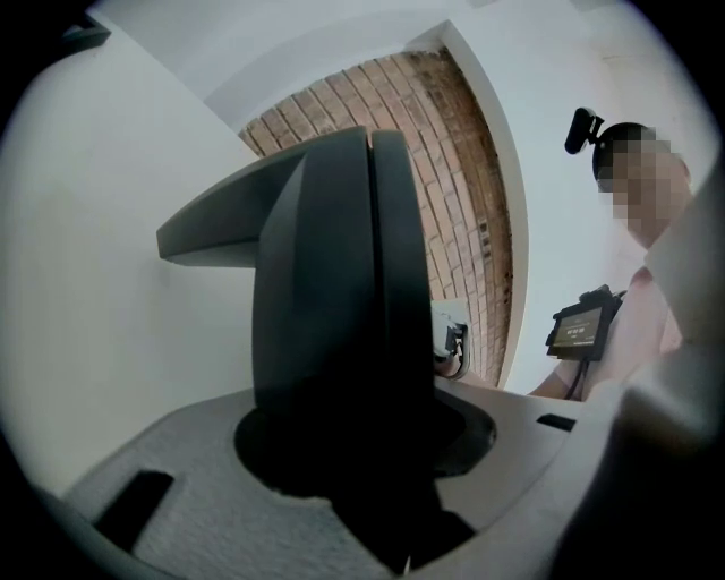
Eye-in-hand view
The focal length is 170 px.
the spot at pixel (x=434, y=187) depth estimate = 0.52m
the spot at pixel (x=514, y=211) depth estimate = 0.50m
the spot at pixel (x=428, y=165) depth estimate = 0.49m
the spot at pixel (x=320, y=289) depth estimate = 0.08m
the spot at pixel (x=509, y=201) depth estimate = 0.50m
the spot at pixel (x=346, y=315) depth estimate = 0.08m
